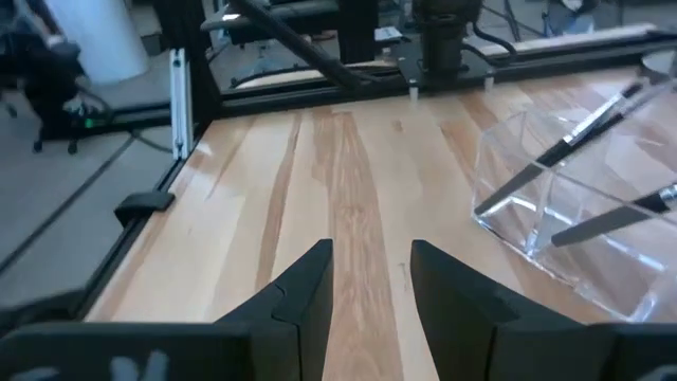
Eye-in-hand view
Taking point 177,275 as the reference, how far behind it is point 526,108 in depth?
~13.9 cm
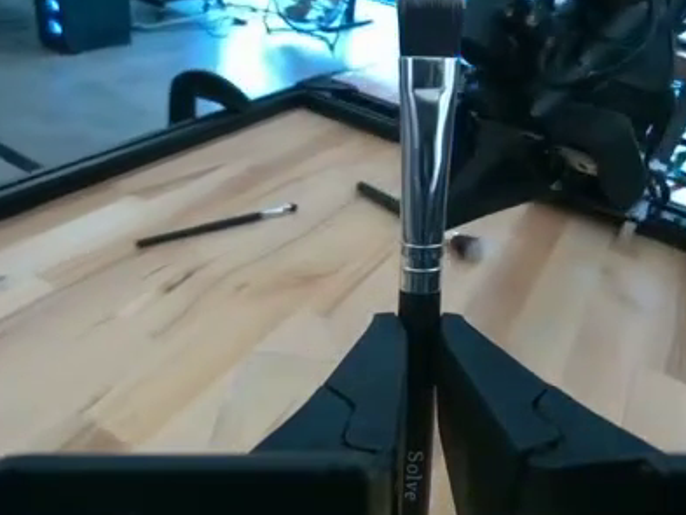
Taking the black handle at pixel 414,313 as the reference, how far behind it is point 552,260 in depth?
~40.4 cm
